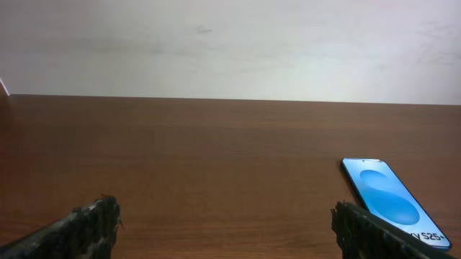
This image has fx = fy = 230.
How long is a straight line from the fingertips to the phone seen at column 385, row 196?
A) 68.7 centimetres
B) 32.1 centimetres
B

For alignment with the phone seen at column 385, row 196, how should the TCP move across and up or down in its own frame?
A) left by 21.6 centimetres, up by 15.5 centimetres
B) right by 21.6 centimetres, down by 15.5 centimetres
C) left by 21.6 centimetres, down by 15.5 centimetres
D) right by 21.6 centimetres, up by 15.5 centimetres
B

